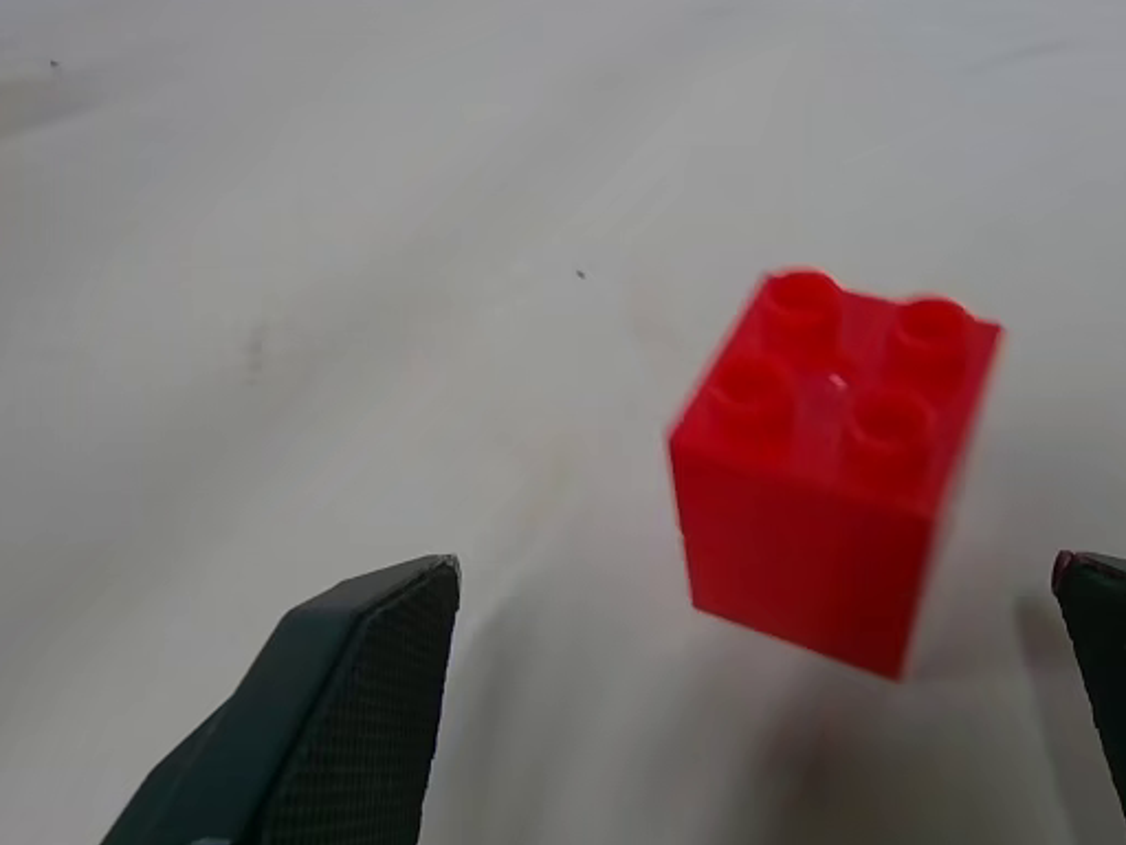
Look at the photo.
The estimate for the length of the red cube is 4.4 centimetres.
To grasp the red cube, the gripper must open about 3.0 centimetres.
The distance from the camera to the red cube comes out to 8.9 centimetres.
